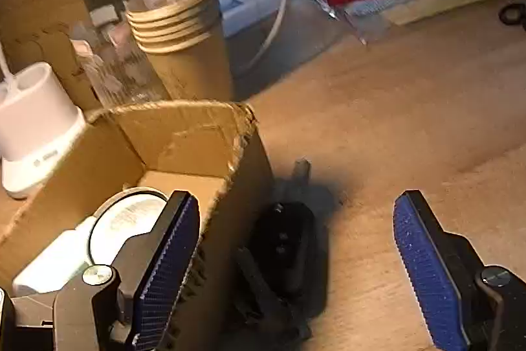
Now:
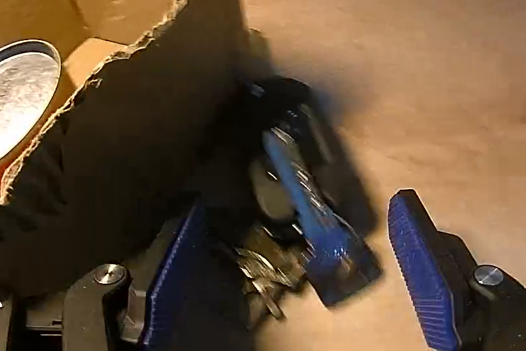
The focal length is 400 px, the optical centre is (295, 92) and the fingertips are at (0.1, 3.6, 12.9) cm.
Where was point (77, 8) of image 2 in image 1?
[136, 153]
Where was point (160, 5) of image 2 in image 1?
[213, 153]
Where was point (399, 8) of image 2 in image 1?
[368, 109]
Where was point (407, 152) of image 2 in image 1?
[387, 212]
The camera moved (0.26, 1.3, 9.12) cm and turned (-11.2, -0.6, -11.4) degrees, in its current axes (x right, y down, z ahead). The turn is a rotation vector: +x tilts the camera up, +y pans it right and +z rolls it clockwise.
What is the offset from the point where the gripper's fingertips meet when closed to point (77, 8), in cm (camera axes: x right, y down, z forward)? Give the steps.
Same point in image 1: (136, 153)
Lens distortion: too large to triangulate
Depth by eye: about 19.8 cm
Right of the camera: about -12.3 cm
Down from the camera: about -4.7 cm
Offset = (right, down, depth) - fingertips = (-12.3, -4.7, 19.8) - (0.1, 3.6, 12.9) = (-12.4, -8.3, 6.9) cm
If I closed now, would that point be between the fingertips? no
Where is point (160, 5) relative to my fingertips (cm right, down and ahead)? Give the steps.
Same point in image 1: (213, 153)
Lens distortion: too large to triangulate
Depth by eye: about 17.3 cm
Right of the camera: about -6.2 cm
Down from the camera: about -4.0 cm
Offset = (right, down, depth) - fingertips = (-6.2, -4.0, 17.3) - (0.1, 3.6, 12.9) = (-6.3, -7.6, 4.4) cm
If I closed now, would that point be between the fingertips? no
